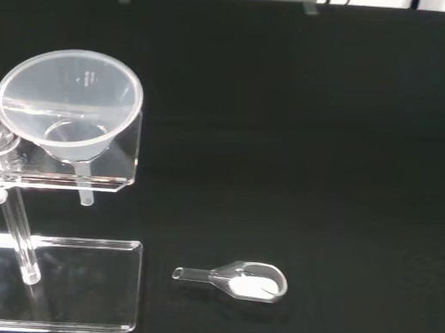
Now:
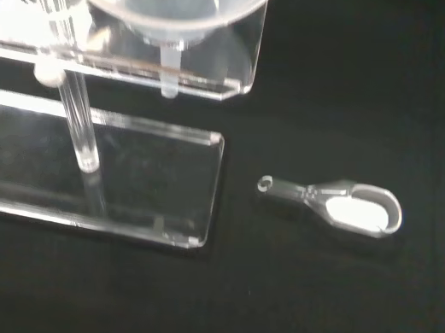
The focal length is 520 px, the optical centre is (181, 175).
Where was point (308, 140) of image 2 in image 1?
[210, 237]
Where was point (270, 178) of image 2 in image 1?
[181, 268]
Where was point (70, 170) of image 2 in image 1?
[16, 286]
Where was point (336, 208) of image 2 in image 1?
[237, 285]
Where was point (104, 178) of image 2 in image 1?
[46, 289]
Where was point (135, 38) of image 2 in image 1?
[55, 161]
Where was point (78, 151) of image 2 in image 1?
[21, 266]
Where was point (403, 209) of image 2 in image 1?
[286, 276]
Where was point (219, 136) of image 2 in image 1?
[138, 243]
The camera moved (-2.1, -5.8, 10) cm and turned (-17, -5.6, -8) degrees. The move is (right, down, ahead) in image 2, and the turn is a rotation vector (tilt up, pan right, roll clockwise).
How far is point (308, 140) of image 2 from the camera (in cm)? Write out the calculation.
Same point in image 1: (210, 237)
Lens distortion: small
Without the rotation = (210, 237) rotated by (17, 5.6, 8) degrees = (264, 89)
Shift in y = 89 − 140 = -51 px
Pixels from centre = 89 − 175 = -86 px
Depth = (focal length × move down − pixels from centre × move ahead) ÷ shift = (520 × (-5.8) − (-86) × 10) ÷ (-51) = (-3016 − (-860)) ÷ (-51) = -2156 ÷ (-51) = 42.3 cm
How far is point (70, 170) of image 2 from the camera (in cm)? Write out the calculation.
Same point in image 1: (16, 286)
Lens distortion: small
Without the rotation = (16, 286) rotated by (17, 5.6, 8) degrees = (70, 110)
Shift in y = 110 − 170 = -60 px
Pixels from centre = 110 − 175 = -65 px
Depth = (focal length × move down − pixels from centre × move ahead) ÷ shift = (520 × (-5.8) − (-65) × 10) ÷ (-60) = (-3016 − (-650)) ÷ (-60) = -2366 ÷ (-60) = 39.4 cm
